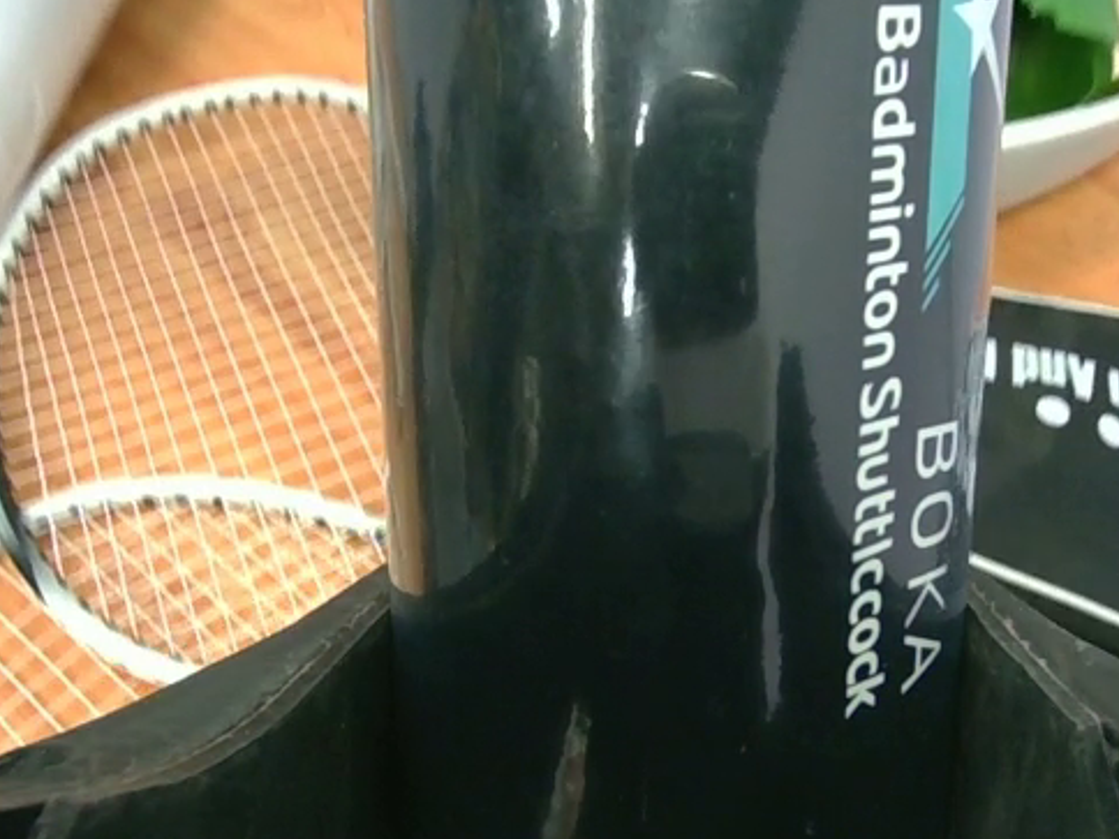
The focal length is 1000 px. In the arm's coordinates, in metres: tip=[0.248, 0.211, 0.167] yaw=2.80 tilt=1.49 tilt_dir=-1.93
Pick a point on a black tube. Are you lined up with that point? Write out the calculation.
Black tube: at (683, 82)
Going straight down, the gripper lands at: (637, 576)
Error right in the image ≈ -0.008 m (measured in the arm's xy plane; from this camera angle, the point appears right of the landing spot)
Error up in the image ≈ -0.003 m
Image right, in the arm's axes = (cos(yaw), sin(yaw)) = (cos(2.80), sin(2.80)) = (-0.942, 0.335)
Image up, in the arm's axes = (-sin(yaw), cos(yaw)) = (-0.335, -0.942)
Move = error right × image right + error up × image up = -0.008 × (-0.942, 0.335) + (-0.003) × (-0.335, -0.942) = (0.009, 0.000) m
Goal = tip + move = (0.248, 0.211) + (0.009, 0.000) = (0.257, 0.211) m
Distance to move = √(0.009² + 0.000²) = 0.009 m
Lined up (within 0.02 m)? 0.009 < 0.02, so yes
